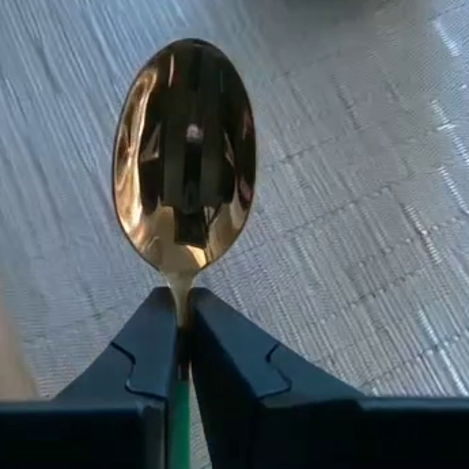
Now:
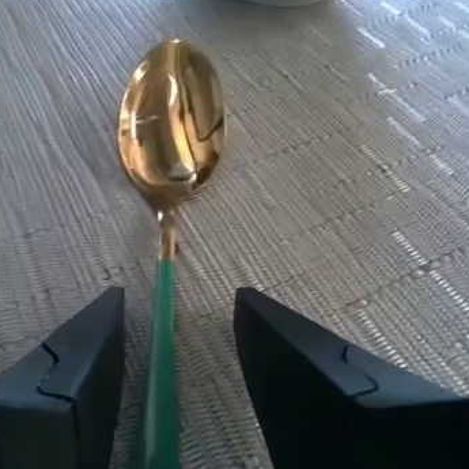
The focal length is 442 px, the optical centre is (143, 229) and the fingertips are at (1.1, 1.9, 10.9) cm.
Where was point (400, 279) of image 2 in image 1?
[412, 359]
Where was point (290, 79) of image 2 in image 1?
[350, 108]
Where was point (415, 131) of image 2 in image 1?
[462, 185]
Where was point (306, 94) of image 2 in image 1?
[364, 131]
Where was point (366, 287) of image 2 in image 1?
[382, 368]
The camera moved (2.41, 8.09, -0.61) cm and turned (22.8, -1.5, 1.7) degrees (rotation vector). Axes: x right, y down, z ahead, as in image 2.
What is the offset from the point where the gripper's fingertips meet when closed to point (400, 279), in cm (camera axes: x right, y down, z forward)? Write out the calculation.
In image 1: (412, 359)
Lens distortion: small
Corrected for the turn = (412, 359) rotated by (-22.8, 1.5, -1.7) degrees = (502, 583)
Disparity in y = 583 − 279 = 304 px
Pixels from centre = 583 − 229 = 354 px
Depth = (focal length × move down − pixels from centre × move ahead) ÷ disparity = (442 × 8.09 − 354 × (-0.61)) ÷ 304 = (3575.78 − (-215.94)) ÷ 304 = 3791.72 ÷ 304 = 12.5 cm
Right of the camera = (x − centre x) × depth ÷ focal length = (400 − 143) × 12.5 ÷ 442 = 7.3 cm
Down from the camera = (y − centre y) × depth ÷ focal length = (279 − 229) × 12.5 ÷ 442 = 1.4 cm
From the fingertips = (right, down, depth) − fingertips = (7.3, 1.4, 12.5) − (1.1, 1.9, 10.9) = (6.2, -0.5, 1.6) cm
Between the fingers? no
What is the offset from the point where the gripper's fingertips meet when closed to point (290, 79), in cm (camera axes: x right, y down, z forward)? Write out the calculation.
In image 1: (350, 108)
Lens distortion: small
Corrected for the turn = (350, 108) rotated by (-22.8, 1.5, -1.7) degrees = (357, 281)
Disparity in y = 281 − 79 = 202 px
Pixels from centre = 281 − 229 = 52 px
Depth = (focal length × move down − pixels from centre × move ahead) ÷ disparity = (442 × 8.09 − 52 × (-0.61)) ÷ 202 = (3575.78 − (-31.72)) ÷ 202 = 3607.5 ÷ 202 = 17.9 cm
Right of the camera = (x − centre x) × depth ÷ focal length = (290 − 143) × 17.9 ÷ 442 = 6.0 cm
Down from the camera = (y − centre y) × depth ÷ focal length = (79 − 229) × 17.9 ÷ 442 = -6.1 cm
From the fingertips = (right, down, depth) − fingertips = (6.0, -6.1, 17.9) − (1.1, 1.9, 10.9) = (4.9, -8.0, 7.0) cm
Between the fingers? no
